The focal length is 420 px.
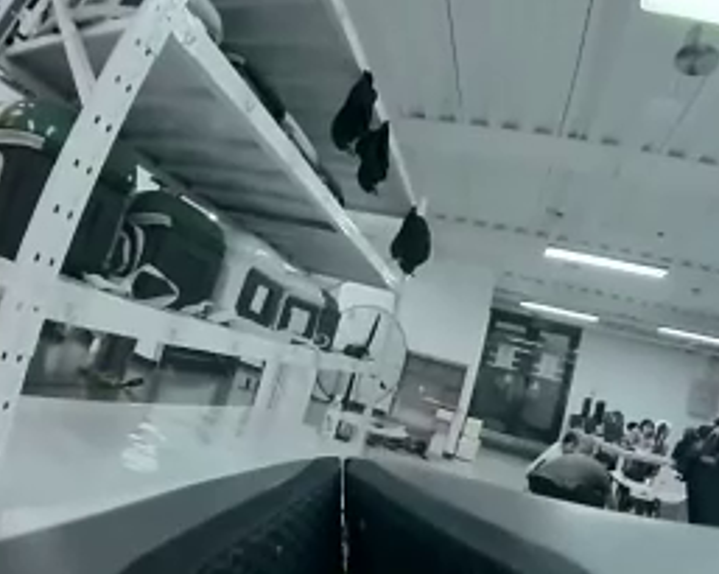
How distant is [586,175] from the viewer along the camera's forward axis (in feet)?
10.210

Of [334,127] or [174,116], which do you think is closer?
[174,116]

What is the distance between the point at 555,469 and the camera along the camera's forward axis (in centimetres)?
313.4

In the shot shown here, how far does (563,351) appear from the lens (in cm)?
521.3

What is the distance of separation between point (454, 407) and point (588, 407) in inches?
70.75

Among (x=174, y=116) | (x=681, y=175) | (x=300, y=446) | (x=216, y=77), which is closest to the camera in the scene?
(x=216, y=77)

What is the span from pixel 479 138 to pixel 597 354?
3701 millimetres

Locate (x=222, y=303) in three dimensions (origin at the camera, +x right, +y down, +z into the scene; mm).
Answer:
(-356, 47, 1067)

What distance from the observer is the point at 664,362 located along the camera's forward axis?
4.985 metres

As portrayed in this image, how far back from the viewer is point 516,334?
17.599ft

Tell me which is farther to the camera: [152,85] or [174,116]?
[174,116]

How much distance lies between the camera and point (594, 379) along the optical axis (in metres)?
5.192

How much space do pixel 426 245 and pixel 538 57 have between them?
1284 mm

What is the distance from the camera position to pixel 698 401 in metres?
4.838

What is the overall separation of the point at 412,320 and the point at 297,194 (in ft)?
15.103

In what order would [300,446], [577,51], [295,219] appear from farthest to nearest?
[577,51]
[300,446]
[295,219]

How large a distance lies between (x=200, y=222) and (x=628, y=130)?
280.5cm

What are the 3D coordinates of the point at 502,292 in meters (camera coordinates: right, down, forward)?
(1.930, 0.090, 5.584)

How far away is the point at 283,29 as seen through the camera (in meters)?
1.035

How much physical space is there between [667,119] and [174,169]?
2773mm

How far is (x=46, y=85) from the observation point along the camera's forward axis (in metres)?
0.776

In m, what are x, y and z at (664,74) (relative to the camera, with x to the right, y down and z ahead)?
(1.695, -1.136, 1.879)

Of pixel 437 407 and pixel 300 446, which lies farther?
pixel 437 407
